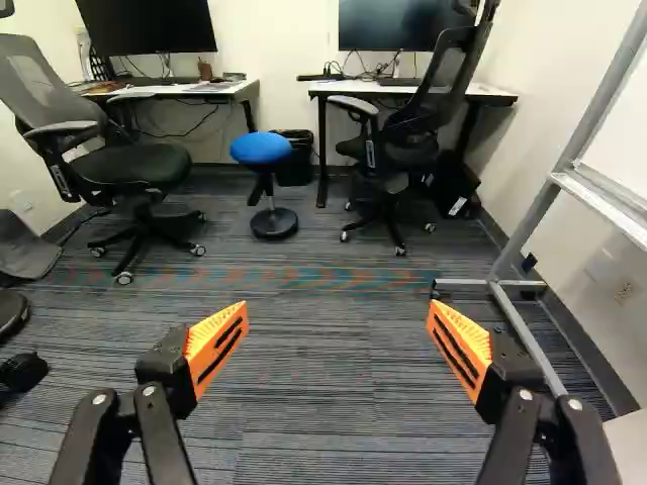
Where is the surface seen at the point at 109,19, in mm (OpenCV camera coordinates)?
(-1386, -1458, 1416)

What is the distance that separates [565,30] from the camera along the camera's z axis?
107.7 centimetres

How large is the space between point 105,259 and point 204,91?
1.169 meters

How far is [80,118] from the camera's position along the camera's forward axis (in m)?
1.099

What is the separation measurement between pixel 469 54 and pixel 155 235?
6.481 feet

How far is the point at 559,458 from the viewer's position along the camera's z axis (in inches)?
3.61

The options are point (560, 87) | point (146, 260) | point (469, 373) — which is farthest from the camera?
point (146, 260)

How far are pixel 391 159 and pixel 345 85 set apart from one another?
0.709m

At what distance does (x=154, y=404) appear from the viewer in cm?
9.6

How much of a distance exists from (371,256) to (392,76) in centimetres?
133.2

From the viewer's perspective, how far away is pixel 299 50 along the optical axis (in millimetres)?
1693

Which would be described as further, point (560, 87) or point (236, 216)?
point (236, 216)

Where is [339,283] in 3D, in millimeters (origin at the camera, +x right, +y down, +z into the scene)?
(39, 168, 1329)

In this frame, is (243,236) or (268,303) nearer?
(268,303)

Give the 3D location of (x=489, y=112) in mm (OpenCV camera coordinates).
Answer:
(1117, -994, 1678)

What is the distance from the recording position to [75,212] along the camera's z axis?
5.603 ft

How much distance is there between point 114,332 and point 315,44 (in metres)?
2.113

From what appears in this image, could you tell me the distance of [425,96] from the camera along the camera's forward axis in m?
1.006

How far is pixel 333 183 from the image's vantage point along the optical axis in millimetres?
2288

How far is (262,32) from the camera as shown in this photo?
5.369ft

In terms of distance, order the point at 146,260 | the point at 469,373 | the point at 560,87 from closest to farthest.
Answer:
the point at 469,373 → the point at 560,87 → the point at 146,260

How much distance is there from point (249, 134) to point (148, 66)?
132.4cm

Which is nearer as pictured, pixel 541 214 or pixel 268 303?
pixel 541 214
